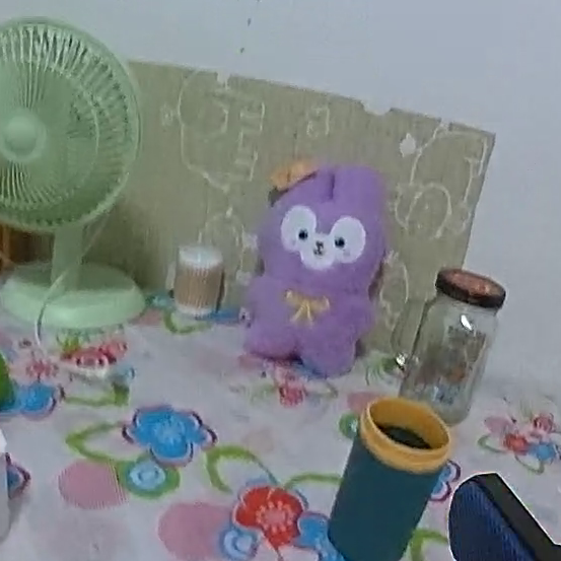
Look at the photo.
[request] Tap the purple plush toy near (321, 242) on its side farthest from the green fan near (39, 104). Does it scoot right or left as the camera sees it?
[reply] left
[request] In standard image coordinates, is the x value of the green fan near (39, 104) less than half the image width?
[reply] yes
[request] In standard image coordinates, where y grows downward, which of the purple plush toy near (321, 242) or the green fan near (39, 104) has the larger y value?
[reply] the purple plush toy
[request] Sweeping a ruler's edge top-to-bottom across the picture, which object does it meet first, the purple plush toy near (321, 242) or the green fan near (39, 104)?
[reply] the green fan
